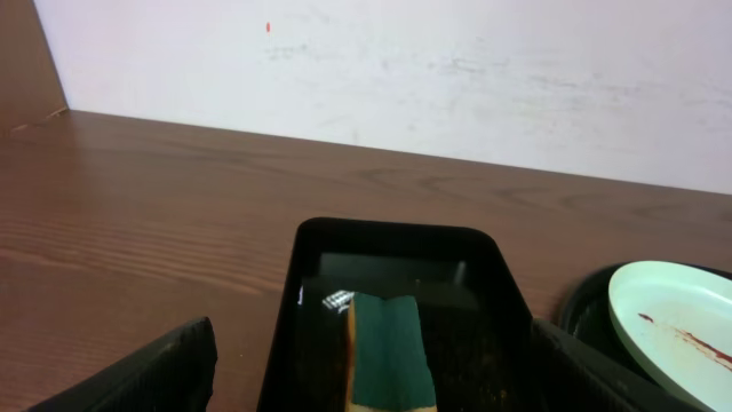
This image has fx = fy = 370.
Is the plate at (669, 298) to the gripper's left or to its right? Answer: right
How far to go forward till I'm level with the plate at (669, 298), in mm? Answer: 214
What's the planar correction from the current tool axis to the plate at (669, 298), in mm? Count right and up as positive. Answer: [294, -167]
